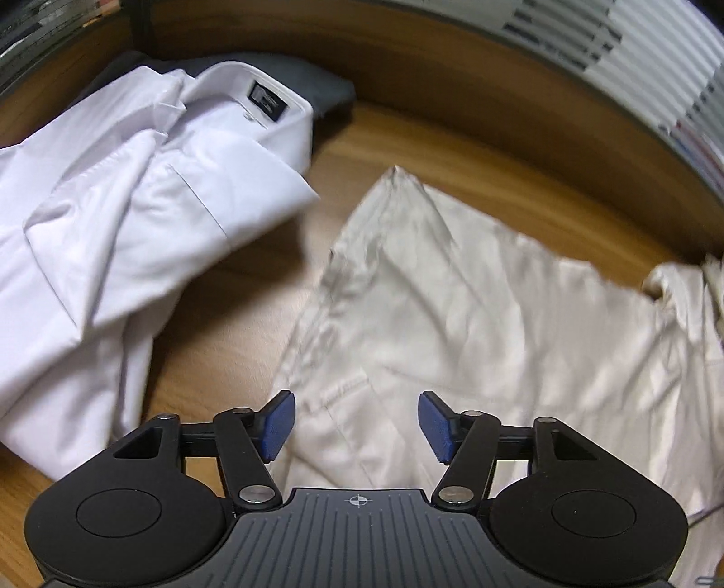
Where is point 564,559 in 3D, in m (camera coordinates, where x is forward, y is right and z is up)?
(0.036, 0.033, -0.041)

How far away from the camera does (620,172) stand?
29.8 cm

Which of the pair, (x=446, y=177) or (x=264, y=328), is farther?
(x=446, y=177)

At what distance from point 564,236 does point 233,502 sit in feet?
1.136

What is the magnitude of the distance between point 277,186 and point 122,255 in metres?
0.097

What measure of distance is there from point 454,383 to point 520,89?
295mm

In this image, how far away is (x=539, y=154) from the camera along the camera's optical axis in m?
0.328

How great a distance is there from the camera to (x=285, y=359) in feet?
0.665

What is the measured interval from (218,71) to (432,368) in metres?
0.294

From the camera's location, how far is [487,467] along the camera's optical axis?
0.223ft

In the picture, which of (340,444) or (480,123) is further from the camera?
(480,123)

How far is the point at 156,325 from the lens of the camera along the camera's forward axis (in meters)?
0.170

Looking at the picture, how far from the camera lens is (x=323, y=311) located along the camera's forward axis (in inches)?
8.62

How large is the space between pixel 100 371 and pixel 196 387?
2.43 inches

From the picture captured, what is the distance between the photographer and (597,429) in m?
0.218

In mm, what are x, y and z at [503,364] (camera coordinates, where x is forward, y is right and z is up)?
(228, 102, -42)

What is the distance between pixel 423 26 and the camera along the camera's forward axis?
235mm

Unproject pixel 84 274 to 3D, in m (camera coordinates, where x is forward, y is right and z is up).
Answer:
(0.134, -0.147, 0.017)

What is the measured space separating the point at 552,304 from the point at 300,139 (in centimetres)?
23.5

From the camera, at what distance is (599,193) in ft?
1.108

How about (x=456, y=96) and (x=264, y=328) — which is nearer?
(x=264, y=328)
